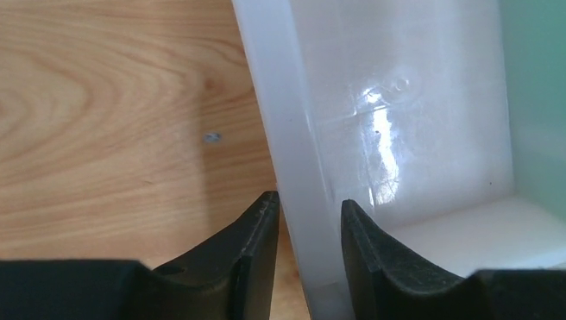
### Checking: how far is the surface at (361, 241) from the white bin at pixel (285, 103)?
about 4.1 centimeters

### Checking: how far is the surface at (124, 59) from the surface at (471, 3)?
about 14.2 centimeters

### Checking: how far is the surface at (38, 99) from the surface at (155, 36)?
about 4.9 centimeters

